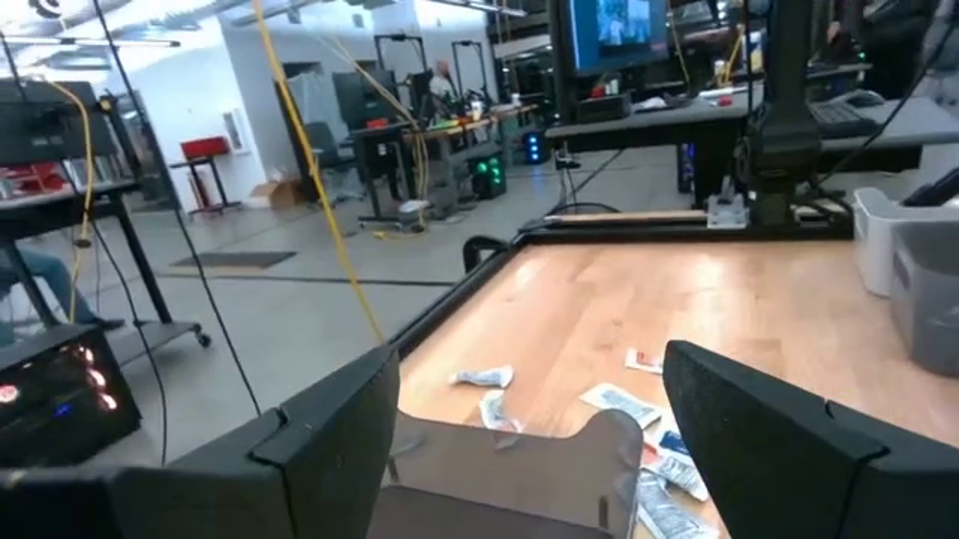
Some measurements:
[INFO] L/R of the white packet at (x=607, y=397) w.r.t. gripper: Right
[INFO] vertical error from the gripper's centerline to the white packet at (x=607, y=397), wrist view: Down by 172 mm
